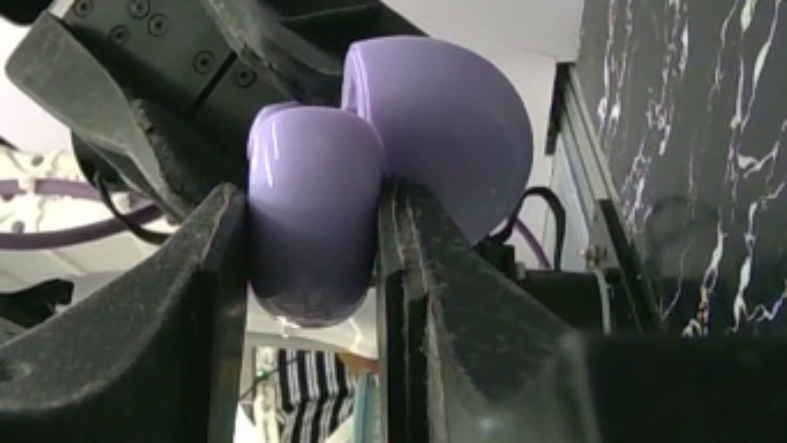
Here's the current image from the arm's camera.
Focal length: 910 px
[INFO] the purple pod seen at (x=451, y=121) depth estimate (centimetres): 14.4
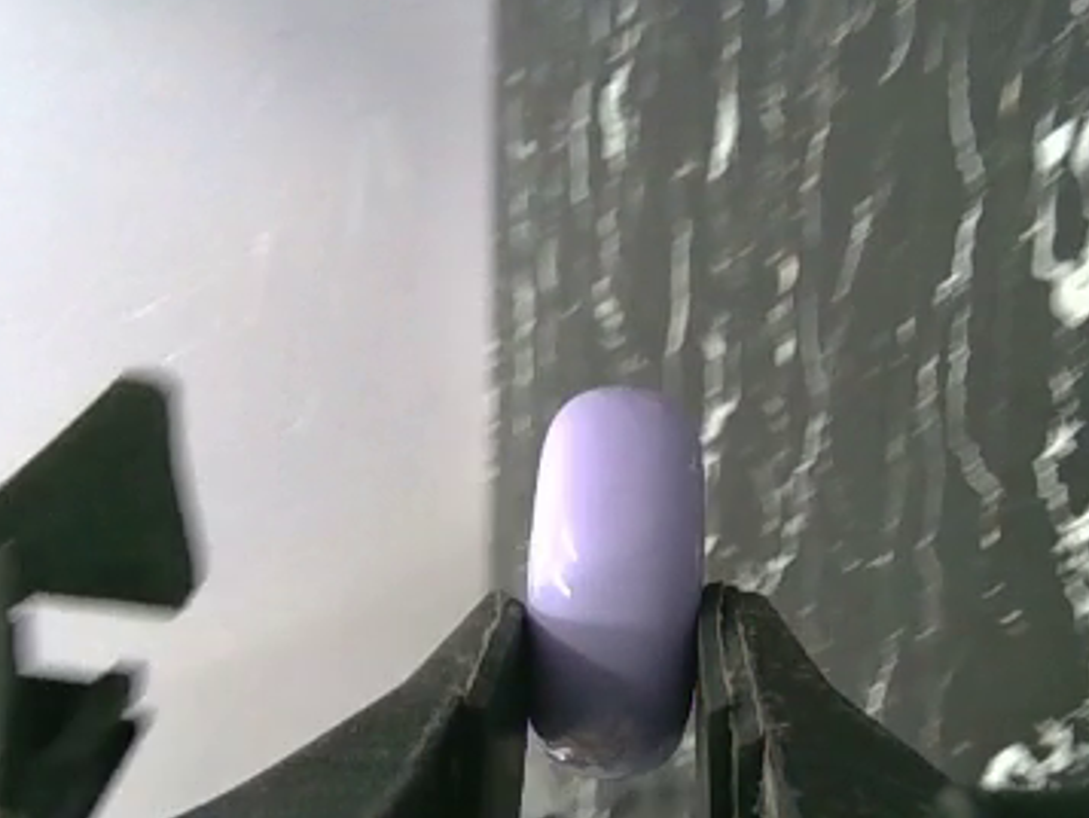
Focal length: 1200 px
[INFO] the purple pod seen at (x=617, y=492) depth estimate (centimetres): 13.4
